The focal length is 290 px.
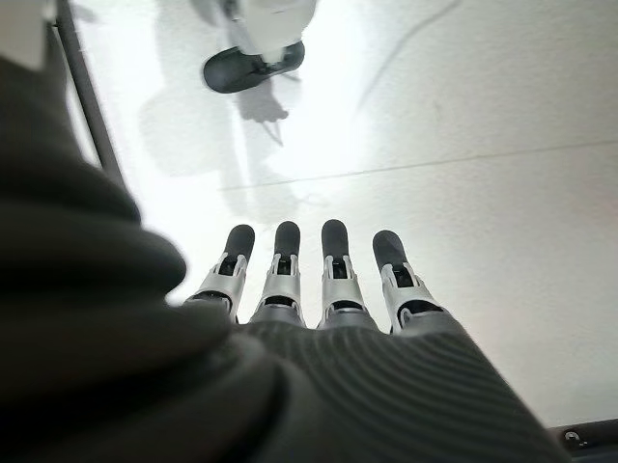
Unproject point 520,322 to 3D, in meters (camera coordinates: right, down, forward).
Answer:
(0.539, 0.202, 0.652)

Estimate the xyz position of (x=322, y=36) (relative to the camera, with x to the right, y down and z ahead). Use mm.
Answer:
(59, -316, 456)

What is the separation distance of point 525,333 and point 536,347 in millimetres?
61

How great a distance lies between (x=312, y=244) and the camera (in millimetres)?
615

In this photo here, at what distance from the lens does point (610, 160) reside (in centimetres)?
49.1

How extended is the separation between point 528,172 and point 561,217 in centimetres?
12.4

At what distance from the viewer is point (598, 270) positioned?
584mm

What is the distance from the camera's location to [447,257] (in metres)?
0.60

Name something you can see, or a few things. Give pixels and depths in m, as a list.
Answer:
- pale floor (463,116): 0.486 m

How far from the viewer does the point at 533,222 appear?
0.55 metres

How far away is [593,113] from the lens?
0.46m

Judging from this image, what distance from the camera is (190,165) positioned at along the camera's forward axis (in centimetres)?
55.8

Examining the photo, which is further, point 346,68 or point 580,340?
point 580,340

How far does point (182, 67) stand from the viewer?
0.48 m

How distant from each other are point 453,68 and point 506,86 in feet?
0.30

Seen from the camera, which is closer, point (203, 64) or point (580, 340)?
point (203, 64)

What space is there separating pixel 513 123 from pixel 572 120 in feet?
0.31
